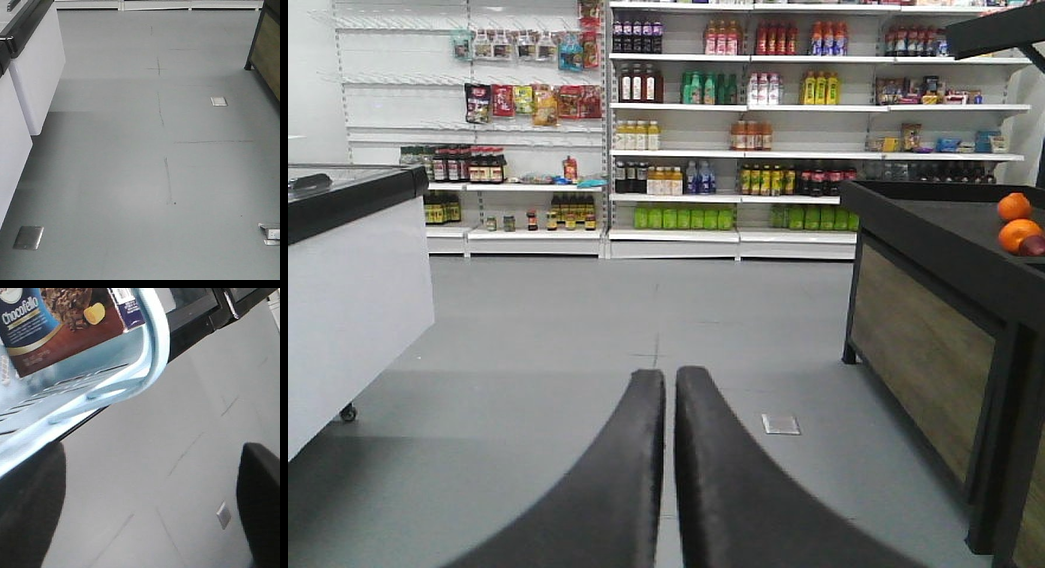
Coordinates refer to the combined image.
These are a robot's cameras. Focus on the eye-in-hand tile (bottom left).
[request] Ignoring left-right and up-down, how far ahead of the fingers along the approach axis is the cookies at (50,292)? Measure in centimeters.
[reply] around 24.0 cm
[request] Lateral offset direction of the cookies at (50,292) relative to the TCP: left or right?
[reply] left
